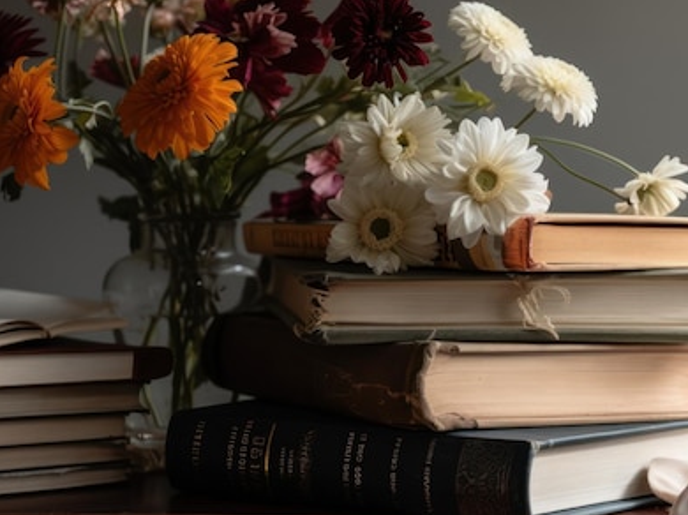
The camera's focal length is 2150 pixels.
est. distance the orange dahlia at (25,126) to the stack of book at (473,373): 272mm
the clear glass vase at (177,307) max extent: 146mm
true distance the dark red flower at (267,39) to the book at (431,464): 261mm
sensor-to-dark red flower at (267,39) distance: 1139mm
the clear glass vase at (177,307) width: 85mm
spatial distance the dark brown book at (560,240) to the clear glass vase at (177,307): 289mm
